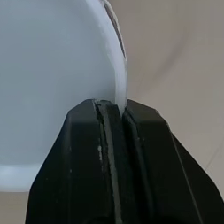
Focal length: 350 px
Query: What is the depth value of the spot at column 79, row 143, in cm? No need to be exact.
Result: Close to 7 centimetres.
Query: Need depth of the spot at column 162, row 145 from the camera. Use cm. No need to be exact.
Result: I'd say 7 centimetres.
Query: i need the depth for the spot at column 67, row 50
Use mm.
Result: 102 millimetres from the camera.
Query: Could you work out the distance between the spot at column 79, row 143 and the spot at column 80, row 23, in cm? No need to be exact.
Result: It comes to 4 centimetres.
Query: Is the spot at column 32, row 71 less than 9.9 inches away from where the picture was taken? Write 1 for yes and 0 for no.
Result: 1
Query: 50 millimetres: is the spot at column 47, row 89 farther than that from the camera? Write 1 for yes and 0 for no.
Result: 1
